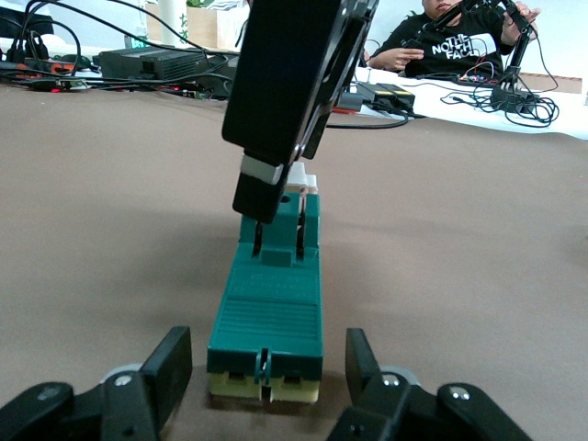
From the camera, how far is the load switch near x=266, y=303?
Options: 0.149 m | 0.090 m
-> 0.149 m
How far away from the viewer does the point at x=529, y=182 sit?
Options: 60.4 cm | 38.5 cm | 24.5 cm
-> 38.5 cm
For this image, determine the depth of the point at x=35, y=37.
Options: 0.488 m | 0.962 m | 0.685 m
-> 0.685 m
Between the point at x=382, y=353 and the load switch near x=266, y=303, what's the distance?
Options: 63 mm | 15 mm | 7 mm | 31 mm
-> 63 mm
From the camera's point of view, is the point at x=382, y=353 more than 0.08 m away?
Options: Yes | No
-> Yes
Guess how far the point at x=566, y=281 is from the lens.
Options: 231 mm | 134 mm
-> 231 mm
